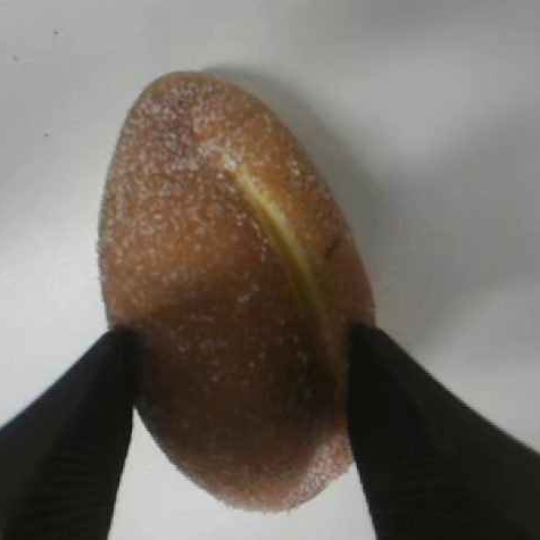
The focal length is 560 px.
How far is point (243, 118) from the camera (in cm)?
11.3
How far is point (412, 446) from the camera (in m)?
0.083
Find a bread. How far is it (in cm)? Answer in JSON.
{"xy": [233, 285], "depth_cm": 11.1}
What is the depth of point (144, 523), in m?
0.199
